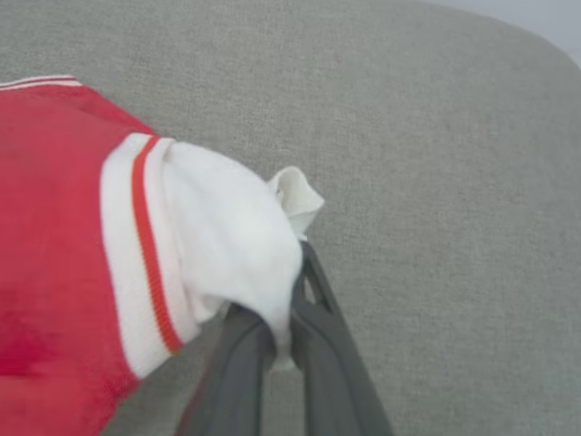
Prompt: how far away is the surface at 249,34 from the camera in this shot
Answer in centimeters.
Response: 27.0 cm

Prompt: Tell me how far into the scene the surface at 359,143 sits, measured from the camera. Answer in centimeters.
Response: 24.7 cm

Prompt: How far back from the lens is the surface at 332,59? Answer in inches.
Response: 10.9 in

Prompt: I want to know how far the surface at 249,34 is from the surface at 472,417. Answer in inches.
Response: 10.5 in

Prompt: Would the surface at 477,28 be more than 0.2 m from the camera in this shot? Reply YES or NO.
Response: YES

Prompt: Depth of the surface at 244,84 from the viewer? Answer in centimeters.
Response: 24.8 cm

